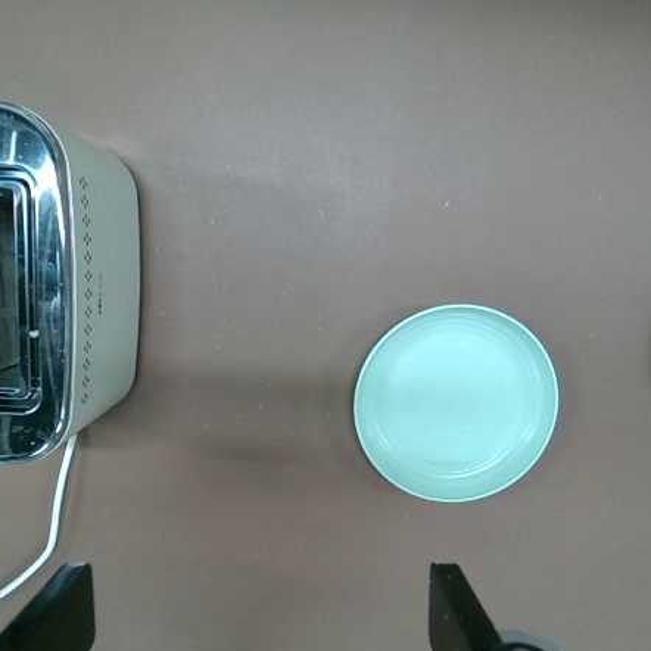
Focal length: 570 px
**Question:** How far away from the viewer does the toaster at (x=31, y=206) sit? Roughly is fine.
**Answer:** 37 centimetres.

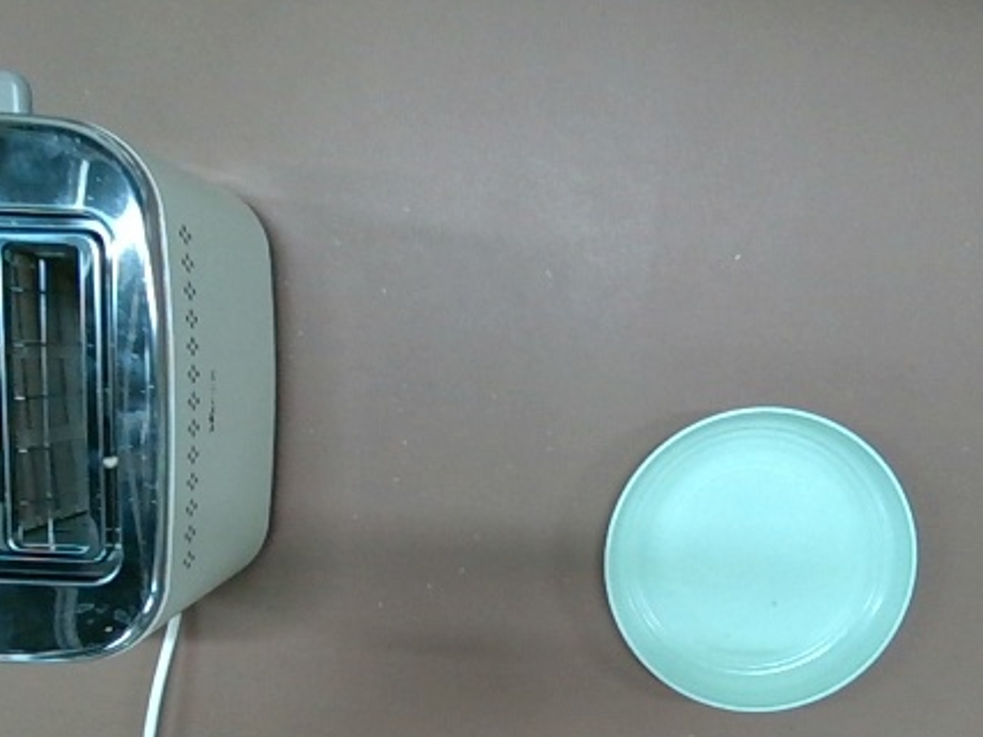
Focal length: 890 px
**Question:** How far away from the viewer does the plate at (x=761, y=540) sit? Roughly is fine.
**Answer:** 58 centimetres.

